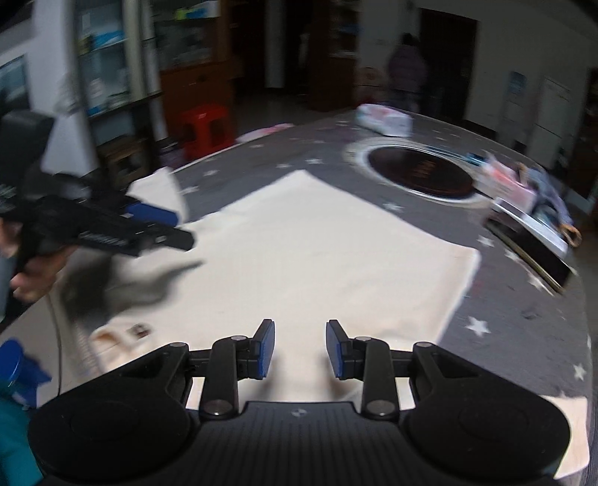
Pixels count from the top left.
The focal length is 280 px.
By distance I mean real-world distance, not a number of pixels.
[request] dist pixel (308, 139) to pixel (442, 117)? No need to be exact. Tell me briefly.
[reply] About 172 in.
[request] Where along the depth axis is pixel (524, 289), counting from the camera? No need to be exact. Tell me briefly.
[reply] Roughly 10 in.
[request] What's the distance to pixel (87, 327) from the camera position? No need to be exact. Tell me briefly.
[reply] Approximately 8 in.
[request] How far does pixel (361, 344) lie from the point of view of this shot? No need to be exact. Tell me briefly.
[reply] 4 in from the camera.
